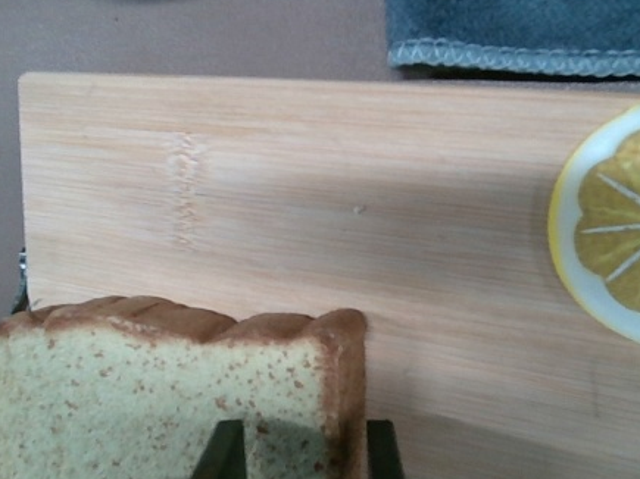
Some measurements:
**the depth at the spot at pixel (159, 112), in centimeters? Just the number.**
17.8

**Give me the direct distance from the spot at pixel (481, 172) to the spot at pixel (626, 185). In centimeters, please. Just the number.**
3.4

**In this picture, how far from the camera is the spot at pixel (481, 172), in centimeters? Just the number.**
14.4

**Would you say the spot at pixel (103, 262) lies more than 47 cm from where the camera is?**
no

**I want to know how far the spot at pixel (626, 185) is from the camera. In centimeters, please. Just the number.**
12.9

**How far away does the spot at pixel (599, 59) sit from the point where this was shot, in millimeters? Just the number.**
136

